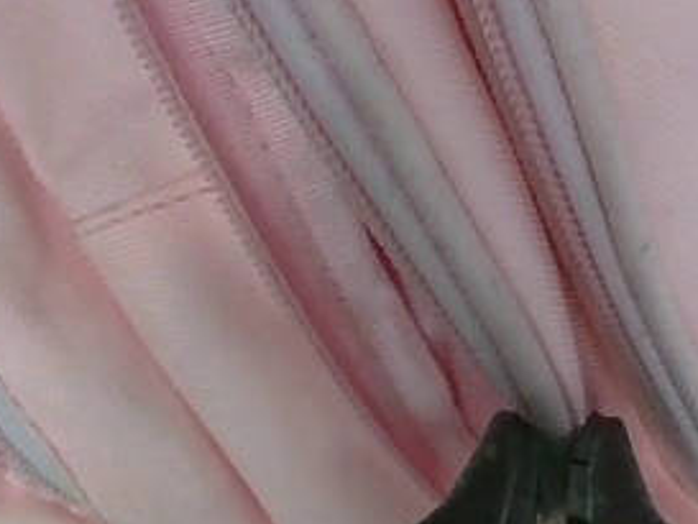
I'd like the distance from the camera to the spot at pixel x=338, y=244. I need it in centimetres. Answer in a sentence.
It's about 14.6 centimeters away.

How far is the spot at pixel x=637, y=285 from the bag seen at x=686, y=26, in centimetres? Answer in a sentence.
They're about 3.0 centimeters apart.

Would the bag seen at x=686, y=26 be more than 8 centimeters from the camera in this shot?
Yep

